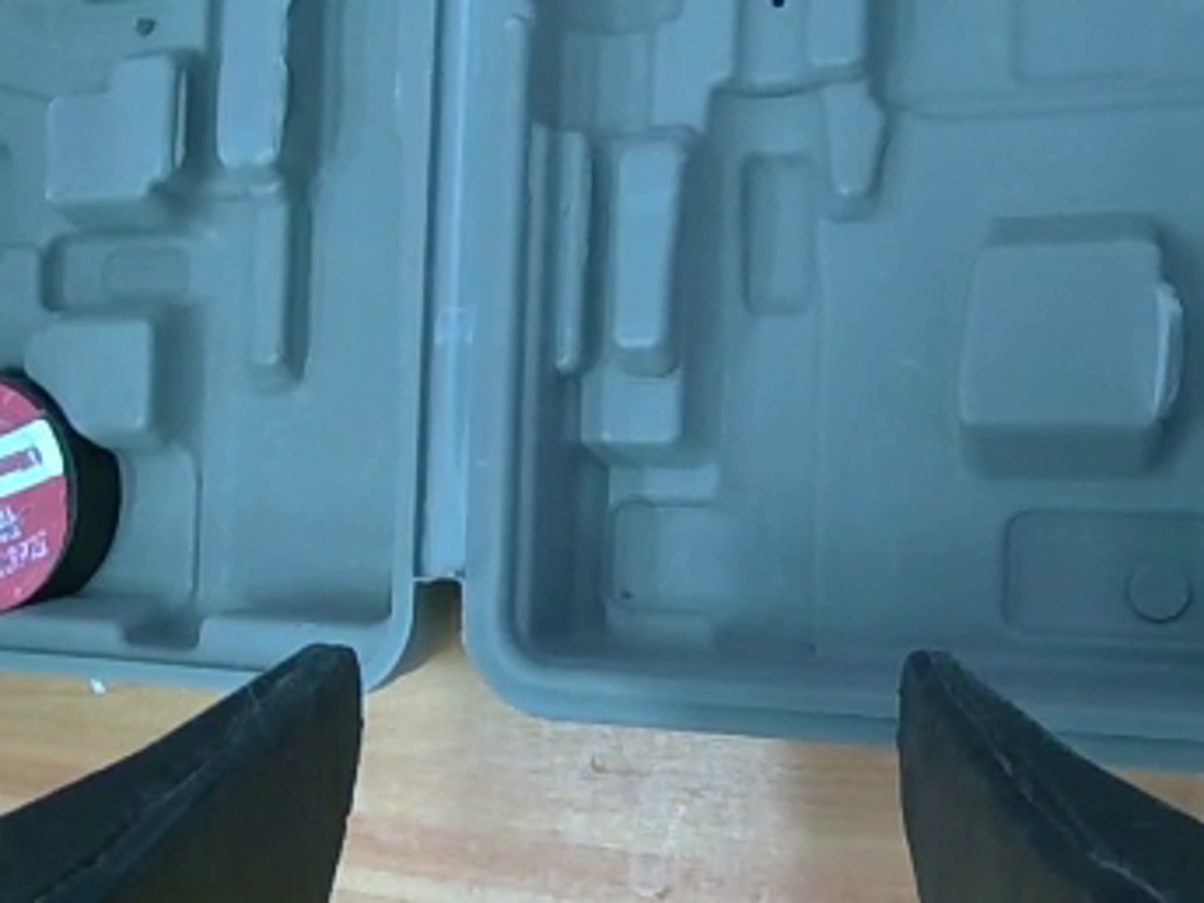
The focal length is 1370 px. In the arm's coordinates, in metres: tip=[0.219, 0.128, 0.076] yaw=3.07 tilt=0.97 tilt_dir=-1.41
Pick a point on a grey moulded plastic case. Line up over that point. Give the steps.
Grey moulded plastic case: at (712, 169)
Going straight down, the gripper lands at: (727, 669)
Offset right in the picture: about -0.005 m
Offset up in the picture: about 0.073 m
Picture right, in the arm's axes = (cos(yaw), sin(yaw)) = (cos(3.07), sin(3.07)) = (-0.997, 0.072)
Picture up, in the arm's axes = (-sin(yaw), cos(yaw)) = (-0.072, -0.997)
Move = offset right * picture right + offset up * picture up = -0.005 * (-0.997, 0.072) + 0.073 * (-0.072, -0.997) = (0.000, -0.073) m
Goal = tip + move = (0.219, 0.128) + (0.000, -0.073) = (0.219, 0.055) m
Distance to move = sqrt(0.000^2 + (-0.073)^2) = 0.073 m
Lined up before the move (within 0.02 m)? 0.073 >= 0.02, so no
